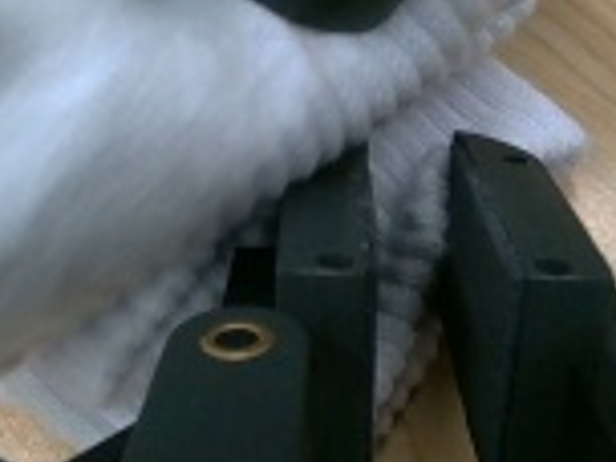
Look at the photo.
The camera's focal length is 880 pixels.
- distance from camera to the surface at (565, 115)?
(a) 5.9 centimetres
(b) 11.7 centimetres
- b
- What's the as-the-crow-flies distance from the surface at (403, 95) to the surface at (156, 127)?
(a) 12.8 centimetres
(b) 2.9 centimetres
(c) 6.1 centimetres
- b
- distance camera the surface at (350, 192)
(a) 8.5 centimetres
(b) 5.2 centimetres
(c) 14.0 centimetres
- a
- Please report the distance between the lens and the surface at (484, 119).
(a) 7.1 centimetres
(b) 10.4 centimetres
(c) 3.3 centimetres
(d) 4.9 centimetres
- b
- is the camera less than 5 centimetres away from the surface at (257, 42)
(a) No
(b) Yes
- a
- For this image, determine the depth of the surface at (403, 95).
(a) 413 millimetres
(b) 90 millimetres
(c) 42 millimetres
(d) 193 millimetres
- b
